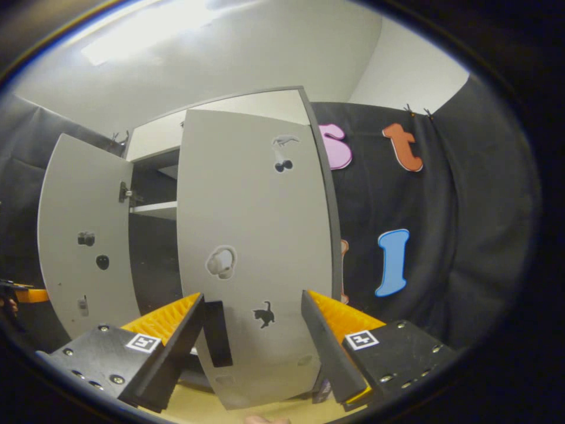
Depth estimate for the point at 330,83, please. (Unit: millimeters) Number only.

1364

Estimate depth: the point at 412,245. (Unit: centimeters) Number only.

60.4

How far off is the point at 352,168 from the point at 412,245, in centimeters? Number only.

41.3

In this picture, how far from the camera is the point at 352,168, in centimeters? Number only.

65.9

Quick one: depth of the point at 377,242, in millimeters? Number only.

621

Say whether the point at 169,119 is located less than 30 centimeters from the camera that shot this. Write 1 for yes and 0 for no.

0

